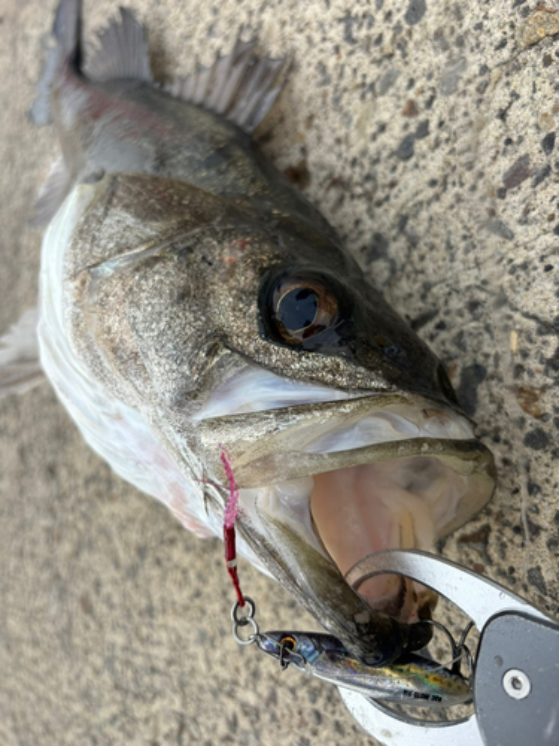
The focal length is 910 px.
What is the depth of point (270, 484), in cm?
22.2
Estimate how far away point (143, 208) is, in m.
0.284
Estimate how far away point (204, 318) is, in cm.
24.6
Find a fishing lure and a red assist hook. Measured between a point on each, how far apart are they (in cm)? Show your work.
Fishing lure: pixel (331, 649), depth ≈ 22.4 cm
Red assist hook: pixel (231, 524), depth ≈ 22.9 cm
Offset across the image ≈ 3.9 cm
Depth offset = 22.9 - 22.4 = 0.5 cm
Total distance = √(offset across the image² + depth offset²) = √(3.9² + 0.5²) = 3.9 cm
